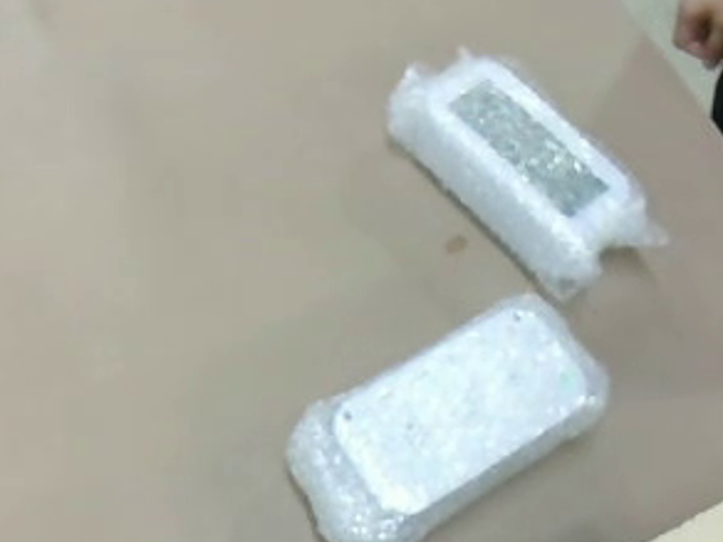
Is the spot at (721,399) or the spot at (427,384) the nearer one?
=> the spot at (427,384)
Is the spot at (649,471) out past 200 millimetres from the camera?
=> yes
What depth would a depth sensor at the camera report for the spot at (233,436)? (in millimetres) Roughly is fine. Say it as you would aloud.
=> four hundred ninety-three millimetres
